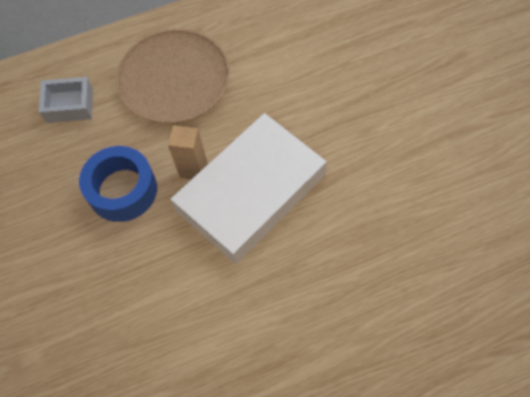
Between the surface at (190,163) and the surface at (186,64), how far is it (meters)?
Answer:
0.240 m
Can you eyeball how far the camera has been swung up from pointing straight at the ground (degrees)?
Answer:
26°
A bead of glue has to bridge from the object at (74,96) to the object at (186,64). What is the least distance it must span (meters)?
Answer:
0.046 m
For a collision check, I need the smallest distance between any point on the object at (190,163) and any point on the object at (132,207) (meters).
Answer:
0.039 m
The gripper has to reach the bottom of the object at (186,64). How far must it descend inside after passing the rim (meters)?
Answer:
0.014 m
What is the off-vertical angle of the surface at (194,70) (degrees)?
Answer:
90°
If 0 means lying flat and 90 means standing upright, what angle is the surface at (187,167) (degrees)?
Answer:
90°
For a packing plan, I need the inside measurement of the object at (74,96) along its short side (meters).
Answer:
0.048 m
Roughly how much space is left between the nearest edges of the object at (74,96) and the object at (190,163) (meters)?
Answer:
0.186 m
